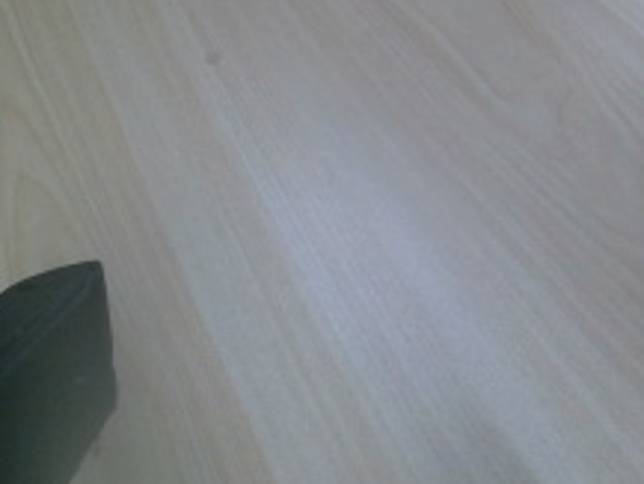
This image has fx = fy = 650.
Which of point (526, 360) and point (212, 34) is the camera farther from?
point (212, 34)
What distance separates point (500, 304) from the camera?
183 millimetres
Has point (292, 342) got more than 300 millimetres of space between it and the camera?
nope
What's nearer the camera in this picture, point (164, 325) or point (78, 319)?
point (78, 319)
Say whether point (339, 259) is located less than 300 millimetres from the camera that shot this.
yep
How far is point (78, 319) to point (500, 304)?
127 millimetres
